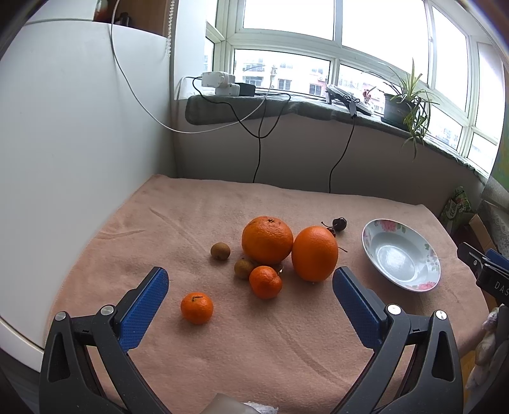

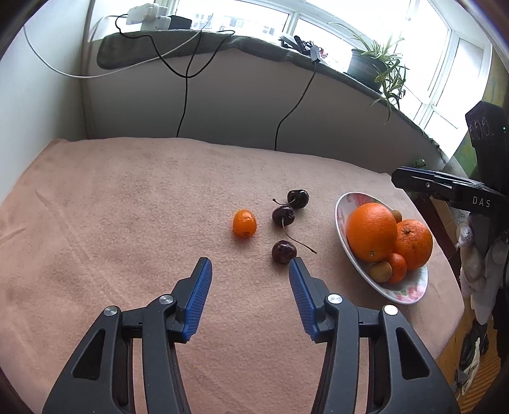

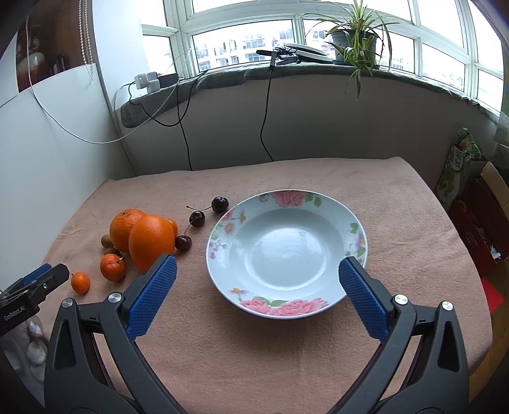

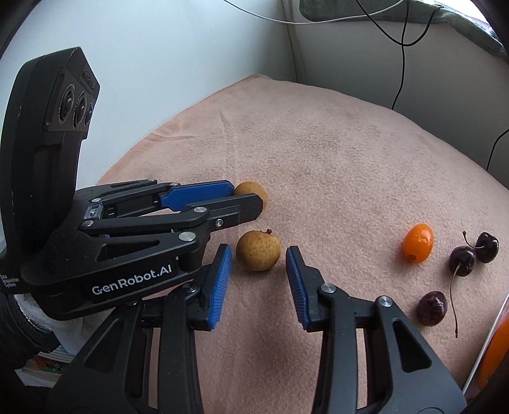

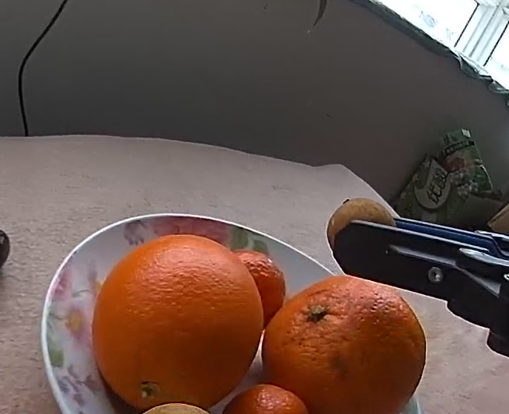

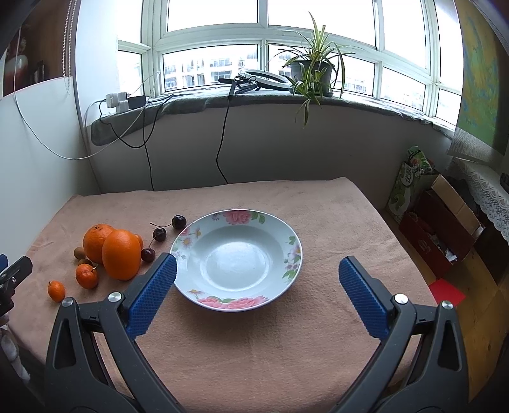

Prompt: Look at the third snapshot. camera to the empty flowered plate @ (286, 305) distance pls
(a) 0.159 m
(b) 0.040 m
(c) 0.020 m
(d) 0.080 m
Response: a

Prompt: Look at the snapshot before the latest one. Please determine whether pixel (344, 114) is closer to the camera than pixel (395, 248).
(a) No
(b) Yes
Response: a

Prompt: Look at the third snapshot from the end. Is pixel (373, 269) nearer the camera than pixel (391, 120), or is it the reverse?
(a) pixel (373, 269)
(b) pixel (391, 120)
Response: a

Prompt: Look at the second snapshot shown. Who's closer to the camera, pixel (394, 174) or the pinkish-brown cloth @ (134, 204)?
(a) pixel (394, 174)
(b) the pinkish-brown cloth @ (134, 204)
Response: a

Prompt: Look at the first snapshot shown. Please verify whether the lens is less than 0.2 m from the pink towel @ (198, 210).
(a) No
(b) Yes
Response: a

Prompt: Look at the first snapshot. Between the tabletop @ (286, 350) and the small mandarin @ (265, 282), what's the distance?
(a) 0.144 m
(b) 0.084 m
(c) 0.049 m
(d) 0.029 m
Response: b

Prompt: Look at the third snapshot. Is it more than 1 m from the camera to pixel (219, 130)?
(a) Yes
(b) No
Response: b

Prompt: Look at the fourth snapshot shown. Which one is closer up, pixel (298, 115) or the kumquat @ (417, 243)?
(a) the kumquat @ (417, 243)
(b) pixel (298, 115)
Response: a

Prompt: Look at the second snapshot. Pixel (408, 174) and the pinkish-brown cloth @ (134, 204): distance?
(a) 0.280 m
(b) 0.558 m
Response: a

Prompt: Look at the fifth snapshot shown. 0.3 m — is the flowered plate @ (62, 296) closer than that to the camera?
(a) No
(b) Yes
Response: b

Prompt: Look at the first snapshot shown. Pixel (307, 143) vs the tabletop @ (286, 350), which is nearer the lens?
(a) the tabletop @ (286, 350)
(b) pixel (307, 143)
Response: a

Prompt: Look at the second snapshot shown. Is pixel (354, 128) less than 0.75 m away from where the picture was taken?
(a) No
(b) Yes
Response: b

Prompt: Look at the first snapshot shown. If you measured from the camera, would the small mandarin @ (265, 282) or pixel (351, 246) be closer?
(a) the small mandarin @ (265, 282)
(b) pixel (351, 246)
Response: a

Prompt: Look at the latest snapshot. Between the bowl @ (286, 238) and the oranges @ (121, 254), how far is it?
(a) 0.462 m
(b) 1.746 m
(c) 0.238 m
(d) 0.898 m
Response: c

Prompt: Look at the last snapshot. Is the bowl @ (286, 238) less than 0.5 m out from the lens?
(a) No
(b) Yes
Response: b

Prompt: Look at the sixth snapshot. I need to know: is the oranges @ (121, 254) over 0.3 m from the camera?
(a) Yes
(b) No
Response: b

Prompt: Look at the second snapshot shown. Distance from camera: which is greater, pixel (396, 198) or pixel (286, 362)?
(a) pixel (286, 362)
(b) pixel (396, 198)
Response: b

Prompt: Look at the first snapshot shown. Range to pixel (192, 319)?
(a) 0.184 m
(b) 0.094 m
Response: a

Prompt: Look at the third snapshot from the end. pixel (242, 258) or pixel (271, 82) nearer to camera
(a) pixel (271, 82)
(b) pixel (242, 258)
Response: b

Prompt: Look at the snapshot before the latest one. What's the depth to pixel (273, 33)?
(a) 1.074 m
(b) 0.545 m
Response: b

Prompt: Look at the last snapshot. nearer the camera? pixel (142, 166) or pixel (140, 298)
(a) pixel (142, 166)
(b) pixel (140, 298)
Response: b

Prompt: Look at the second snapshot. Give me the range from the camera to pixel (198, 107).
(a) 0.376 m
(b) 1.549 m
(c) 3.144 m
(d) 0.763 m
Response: a

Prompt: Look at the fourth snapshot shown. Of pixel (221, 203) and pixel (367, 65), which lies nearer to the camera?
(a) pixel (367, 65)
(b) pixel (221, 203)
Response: b

